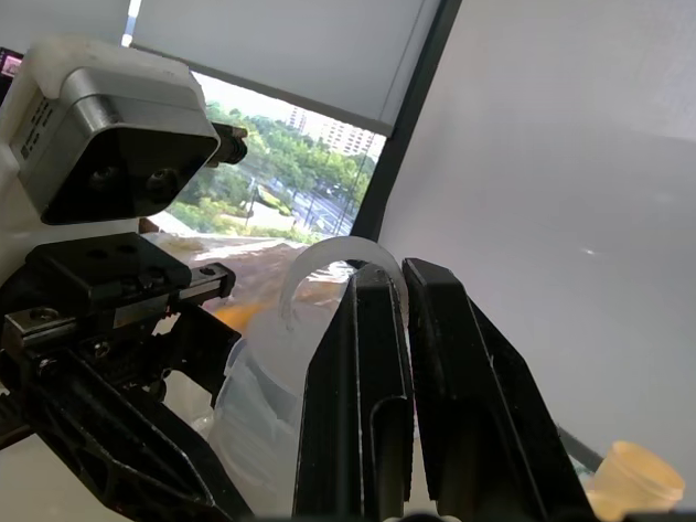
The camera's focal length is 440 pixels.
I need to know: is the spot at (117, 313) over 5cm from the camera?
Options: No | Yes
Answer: Yes
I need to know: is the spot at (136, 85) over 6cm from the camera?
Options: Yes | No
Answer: Yes
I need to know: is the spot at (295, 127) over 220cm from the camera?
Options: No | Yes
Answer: No
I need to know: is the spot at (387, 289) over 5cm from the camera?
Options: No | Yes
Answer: Yes
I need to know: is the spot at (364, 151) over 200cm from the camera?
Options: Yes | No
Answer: No
